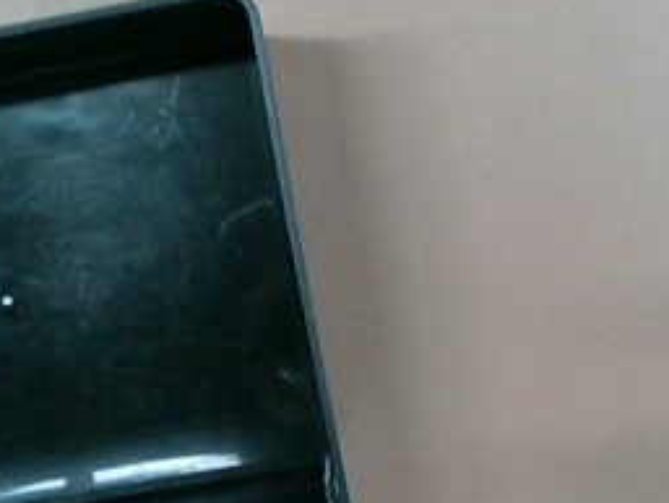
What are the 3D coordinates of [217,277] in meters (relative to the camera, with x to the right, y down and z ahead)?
(-0.059, 0.014, 0.506)

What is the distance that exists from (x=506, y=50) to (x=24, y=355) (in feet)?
0.934

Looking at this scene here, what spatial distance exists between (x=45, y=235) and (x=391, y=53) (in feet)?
0.633

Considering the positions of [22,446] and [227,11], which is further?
[22,446]

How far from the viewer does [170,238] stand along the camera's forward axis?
1.656ft

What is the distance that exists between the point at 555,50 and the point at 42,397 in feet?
1.016

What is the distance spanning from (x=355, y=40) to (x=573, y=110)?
112 mm

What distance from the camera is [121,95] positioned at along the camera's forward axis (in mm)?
496

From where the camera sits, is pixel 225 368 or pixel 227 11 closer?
pixel 227 11

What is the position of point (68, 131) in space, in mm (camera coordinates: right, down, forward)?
(-129, -58, 499)

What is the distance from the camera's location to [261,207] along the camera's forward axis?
19.74 inches

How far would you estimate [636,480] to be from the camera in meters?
0.516

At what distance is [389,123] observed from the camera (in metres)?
0.500

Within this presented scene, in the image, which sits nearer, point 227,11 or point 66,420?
point 227,11

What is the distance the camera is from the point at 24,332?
20.18 inches

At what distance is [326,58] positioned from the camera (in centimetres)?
49.7

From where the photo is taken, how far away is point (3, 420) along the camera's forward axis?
51.8cm

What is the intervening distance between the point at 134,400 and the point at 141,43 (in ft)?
0.583

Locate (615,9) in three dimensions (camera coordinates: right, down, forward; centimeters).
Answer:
(13.5, -11.6, 49.1)

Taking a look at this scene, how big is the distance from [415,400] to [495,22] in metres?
0.191

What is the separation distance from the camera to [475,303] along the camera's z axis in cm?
50.8
